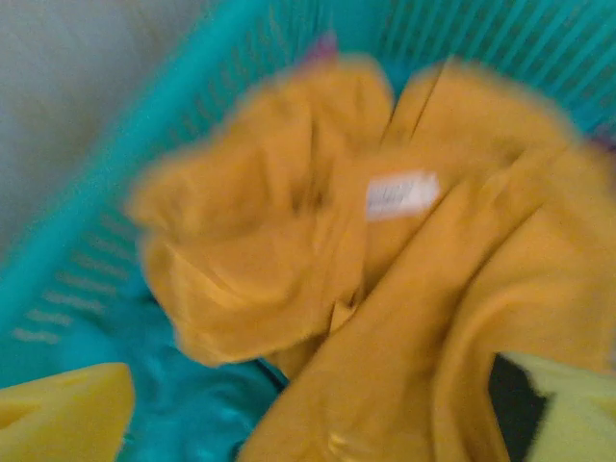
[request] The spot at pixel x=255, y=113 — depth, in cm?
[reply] Roughly 20.1 centimetres.
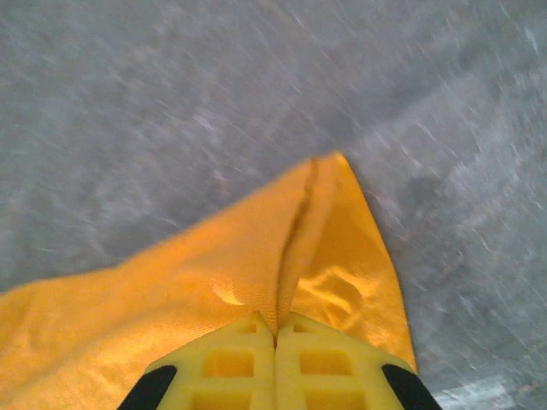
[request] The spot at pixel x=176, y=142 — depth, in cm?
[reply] Roughly 24.8 centimetres.
